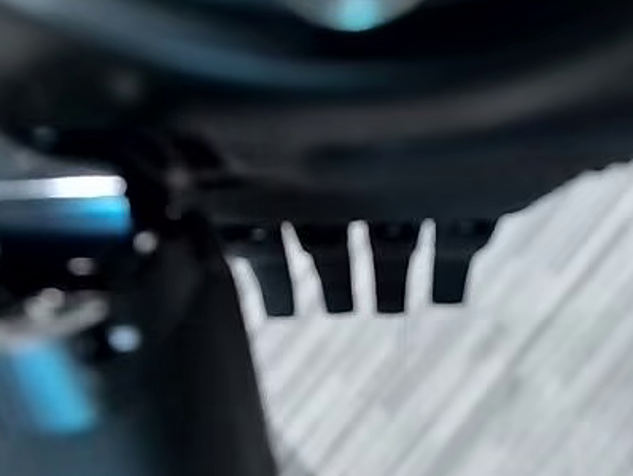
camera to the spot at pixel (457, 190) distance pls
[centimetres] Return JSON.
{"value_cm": 7.3}

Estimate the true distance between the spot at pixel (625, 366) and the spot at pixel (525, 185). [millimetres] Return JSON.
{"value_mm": 692}

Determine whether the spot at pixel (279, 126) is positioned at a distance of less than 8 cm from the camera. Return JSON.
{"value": true}

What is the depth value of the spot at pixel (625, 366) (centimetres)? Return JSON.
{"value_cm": 60.3}

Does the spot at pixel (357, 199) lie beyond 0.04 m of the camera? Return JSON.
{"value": true}

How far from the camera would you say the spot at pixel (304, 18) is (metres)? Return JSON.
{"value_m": 0.051}

